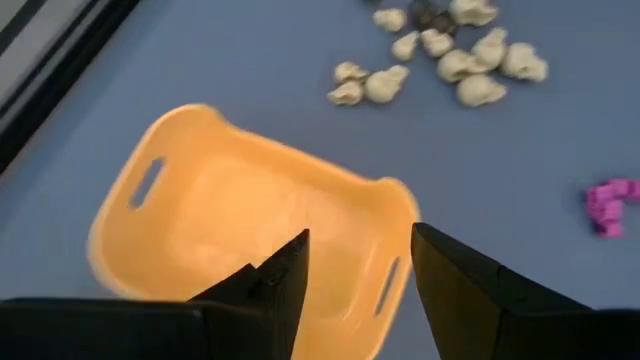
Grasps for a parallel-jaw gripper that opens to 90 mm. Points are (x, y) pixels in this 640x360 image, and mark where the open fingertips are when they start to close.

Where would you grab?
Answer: [[311, 88], [423, 78]]

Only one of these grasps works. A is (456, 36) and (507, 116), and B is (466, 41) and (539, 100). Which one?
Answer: B

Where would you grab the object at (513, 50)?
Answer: [[441, 104], [516, 35]]

